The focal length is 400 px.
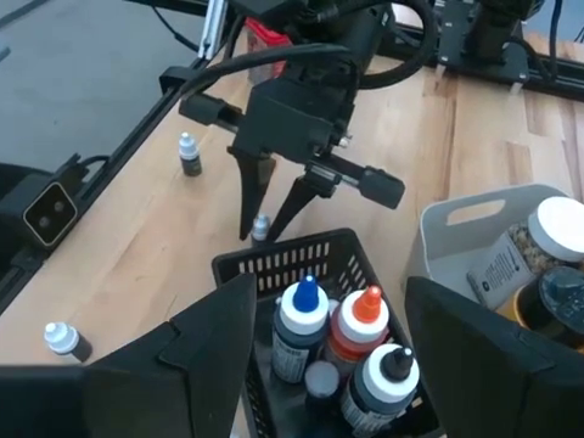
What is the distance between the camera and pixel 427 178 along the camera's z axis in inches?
16.80

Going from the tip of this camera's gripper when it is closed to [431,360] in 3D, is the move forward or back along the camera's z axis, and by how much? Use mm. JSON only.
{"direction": "back", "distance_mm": 21}

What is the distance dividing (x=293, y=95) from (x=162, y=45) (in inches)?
79.88

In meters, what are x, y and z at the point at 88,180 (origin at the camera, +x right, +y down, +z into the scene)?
(-0.204, -0.038, 0.399)

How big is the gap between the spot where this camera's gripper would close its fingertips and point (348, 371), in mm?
156

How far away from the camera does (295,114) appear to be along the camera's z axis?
0.796 feet

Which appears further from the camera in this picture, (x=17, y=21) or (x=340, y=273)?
(x=17, y=21)

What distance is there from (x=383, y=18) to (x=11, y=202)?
0.31 meters

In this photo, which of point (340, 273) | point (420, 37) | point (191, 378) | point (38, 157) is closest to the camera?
point (191, 378)

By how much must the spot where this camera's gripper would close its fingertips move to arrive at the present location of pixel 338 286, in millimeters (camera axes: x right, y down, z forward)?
(26, 38, 223)

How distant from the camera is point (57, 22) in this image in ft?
6.82

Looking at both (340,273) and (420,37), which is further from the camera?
(420,37)

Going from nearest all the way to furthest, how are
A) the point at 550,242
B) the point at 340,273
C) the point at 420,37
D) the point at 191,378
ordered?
1. the point at 191,378
2. the point at 550,242
3. the point at 340,273
4. the point at 420,37

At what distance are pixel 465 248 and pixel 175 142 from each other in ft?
1.05

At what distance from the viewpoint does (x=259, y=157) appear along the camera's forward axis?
0.29 metres

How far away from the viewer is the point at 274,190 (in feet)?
1.33

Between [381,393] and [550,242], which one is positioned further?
[550,242]

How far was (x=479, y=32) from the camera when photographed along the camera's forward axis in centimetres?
52.1

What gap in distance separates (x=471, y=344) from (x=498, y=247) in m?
0.26

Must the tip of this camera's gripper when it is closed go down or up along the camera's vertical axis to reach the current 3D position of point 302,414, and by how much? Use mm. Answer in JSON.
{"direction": "down", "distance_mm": 117}

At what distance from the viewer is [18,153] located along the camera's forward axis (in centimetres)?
148.5

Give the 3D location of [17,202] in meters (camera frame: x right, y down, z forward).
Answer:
(-0.212, -0.013, 0.309)

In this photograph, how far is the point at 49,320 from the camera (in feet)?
1.01

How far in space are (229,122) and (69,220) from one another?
173 mm

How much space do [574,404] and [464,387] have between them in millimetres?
28

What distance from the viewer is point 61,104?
5.484 ft

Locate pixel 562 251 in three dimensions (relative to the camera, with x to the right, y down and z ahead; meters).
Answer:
(0.172, 0.020, 0.243)
